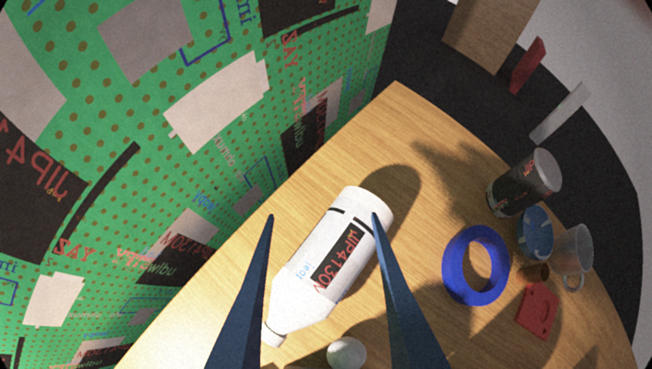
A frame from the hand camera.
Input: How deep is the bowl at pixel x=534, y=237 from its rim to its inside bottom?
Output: 28 millimetres
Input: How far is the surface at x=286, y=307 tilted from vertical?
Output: 59°
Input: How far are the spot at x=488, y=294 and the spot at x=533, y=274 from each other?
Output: 89 millimetres
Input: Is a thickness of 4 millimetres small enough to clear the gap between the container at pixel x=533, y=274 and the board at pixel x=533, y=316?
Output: yep
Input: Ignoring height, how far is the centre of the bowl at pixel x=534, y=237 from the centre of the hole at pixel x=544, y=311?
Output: 143 millimetres
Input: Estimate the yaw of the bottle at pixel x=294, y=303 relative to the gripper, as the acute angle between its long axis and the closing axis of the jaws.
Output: 53°
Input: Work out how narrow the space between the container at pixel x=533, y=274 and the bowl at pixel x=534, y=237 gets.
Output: 7 millimetres
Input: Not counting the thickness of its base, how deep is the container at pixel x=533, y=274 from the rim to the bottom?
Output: 45 millimetres
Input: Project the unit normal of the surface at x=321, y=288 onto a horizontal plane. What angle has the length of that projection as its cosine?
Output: 74°
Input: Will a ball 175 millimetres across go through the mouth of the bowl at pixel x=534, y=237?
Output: nope
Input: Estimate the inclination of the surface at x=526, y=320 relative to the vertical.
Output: 89°
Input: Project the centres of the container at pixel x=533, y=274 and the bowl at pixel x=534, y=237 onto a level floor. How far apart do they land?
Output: 70 millimetres
